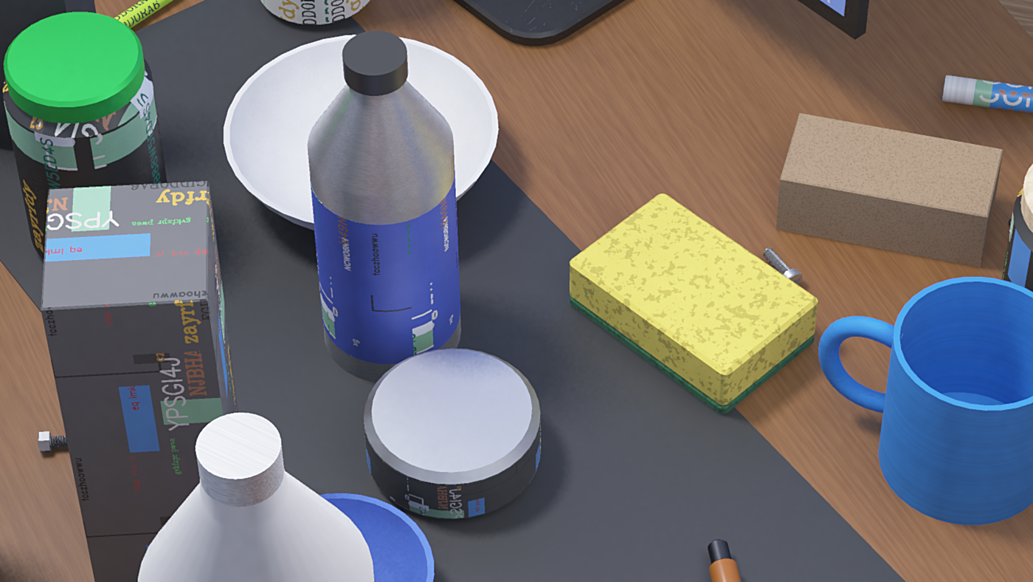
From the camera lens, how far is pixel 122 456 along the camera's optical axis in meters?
1.290

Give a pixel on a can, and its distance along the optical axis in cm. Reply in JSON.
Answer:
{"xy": [452, 433], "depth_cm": 138.1}

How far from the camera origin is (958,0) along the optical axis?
5.368 feet

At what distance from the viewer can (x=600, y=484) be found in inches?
55.26

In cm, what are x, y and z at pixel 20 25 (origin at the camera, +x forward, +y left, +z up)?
(148.8, 25.5, 13.6)

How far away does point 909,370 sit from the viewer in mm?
1339

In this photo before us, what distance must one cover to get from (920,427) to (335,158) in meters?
0.300

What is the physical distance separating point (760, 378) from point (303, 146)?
28.9 cm

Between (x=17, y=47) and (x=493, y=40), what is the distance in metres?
0.300

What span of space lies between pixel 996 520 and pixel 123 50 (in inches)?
19.01

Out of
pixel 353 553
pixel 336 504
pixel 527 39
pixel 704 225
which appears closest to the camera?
pixel 353 553

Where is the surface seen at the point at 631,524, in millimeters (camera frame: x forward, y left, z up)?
(1387, -55, -112)

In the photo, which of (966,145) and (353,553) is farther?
(966,145)

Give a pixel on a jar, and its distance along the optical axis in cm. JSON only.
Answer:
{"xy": [80, 110], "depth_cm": 140.8}

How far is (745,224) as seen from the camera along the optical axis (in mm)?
1521

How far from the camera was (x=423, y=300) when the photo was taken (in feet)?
4.624

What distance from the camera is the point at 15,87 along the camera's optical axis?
1414mm

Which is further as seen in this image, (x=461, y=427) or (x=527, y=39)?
(x=527, y=39)

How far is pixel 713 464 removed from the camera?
1.411 m
